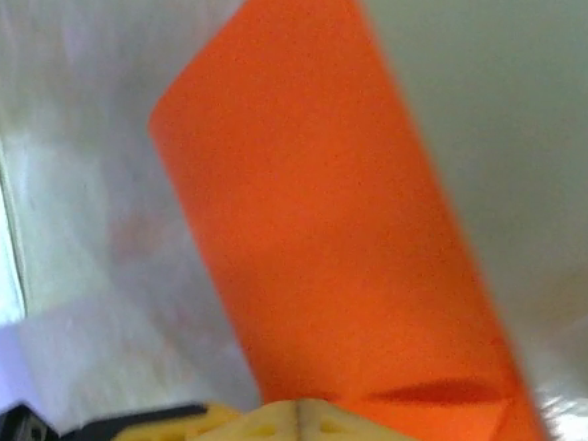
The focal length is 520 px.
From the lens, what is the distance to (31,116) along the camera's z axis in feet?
0.983

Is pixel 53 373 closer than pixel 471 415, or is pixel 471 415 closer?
pixel 471 415

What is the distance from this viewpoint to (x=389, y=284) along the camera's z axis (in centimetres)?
11.5

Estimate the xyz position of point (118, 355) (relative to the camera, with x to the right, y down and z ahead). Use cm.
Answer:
(-10.0, 7.7, 29.2)

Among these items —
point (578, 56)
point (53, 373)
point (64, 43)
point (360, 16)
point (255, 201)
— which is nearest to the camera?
point (578, 56)

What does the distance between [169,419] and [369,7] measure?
0.131m

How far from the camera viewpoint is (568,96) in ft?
0.252

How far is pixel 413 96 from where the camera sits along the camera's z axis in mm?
98

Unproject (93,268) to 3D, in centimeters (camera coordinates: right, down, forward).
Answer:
(-11.1, 2.7, 28.5)

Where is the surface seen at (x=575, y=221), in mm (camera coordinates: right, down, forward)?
(44, 0, 81)

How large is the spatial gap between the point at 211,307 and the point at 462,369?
0.335ft

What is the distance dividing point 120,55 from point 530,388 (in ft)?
0.555

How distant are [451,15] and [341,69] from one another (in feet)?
0.090

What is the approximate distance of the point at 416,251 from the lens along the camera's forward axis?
0.350ft

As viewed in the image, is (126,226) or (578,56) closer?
(578,56)

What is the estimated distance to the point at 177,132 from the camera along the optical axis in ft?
0.561

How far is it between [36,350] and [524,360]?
52.3 cm

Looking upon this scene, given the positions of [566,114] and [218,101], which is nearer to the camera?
[566,114]

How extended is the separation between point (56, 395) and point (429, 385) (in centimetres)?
47.8

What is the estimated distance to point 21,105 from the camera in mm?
312

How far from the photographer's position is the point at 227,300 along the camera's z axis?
175 mm

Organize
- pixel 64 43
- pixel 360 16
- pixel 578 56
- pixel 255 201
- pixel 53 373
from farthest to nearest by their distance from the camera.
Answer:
pixel 53 373
pixel 64 43
pixel 255 201
pixel 360 16
pixel 578 56

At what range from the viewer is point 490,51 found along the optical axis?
0.084 m
